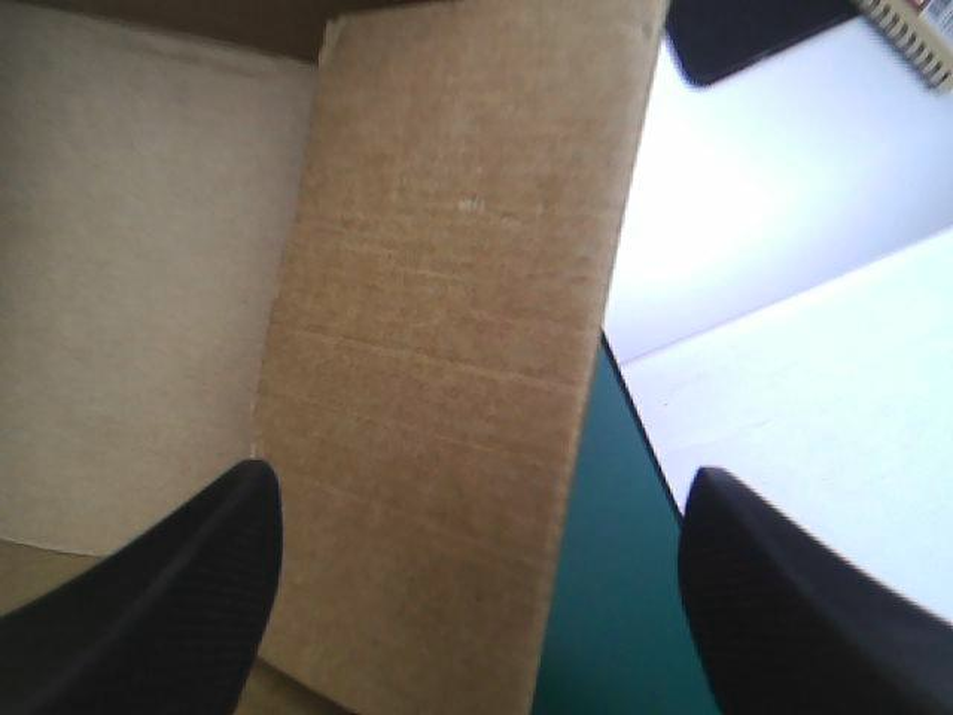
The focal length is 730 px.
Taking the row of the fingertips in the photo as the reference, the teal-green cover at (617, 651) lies below it.
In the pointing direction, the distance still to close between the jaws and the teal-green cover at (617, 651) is 11.5cm.
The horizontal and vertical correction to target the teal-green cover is 5.2cm to the right and 14.2cm down.
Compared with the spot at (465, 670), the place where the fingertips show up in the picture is higher.
